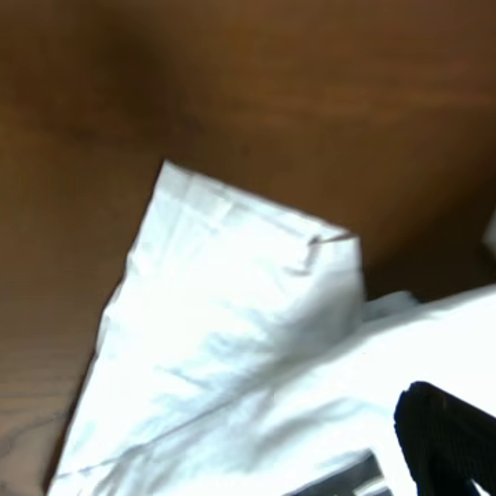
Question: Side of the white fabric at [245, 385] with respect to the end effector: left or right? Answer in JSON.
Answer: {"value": "right"}

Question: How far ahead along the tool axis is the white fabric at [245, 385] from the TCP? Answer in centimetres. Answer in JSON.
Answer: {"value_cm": 17.8}

